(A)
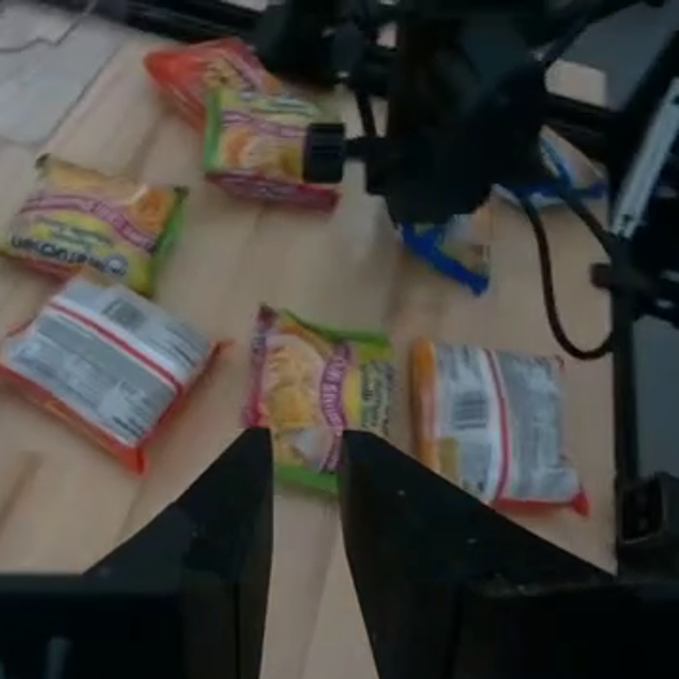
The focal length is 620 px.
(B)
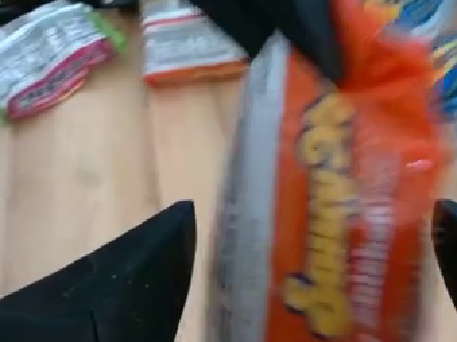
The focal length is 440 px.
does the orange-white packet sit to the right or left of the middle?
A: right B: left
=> A
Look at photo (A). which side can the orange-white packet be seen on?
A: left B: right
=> A
